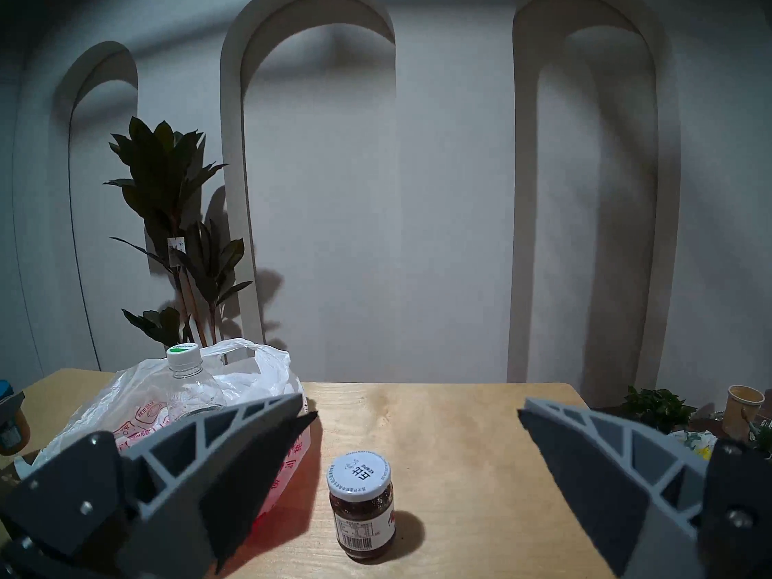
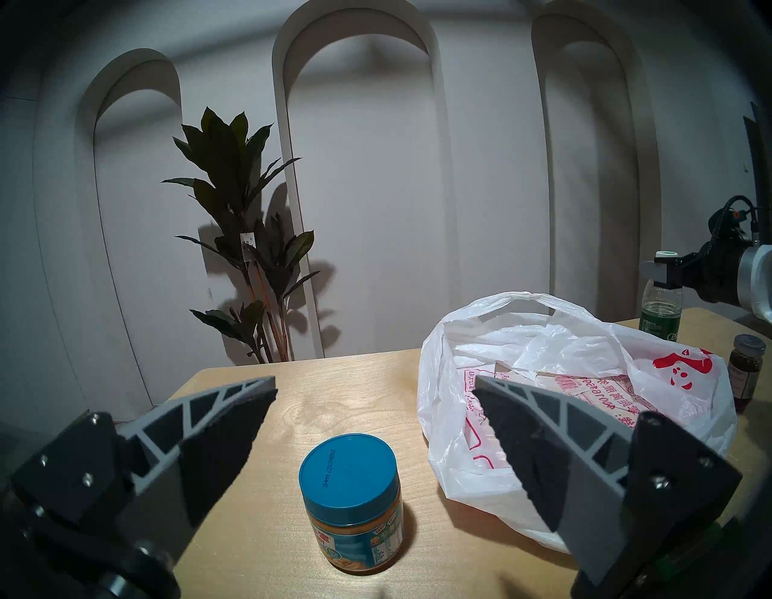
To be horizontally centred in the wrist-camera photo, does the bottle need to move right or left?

left

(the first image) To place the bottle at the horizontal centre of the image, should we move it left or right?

right

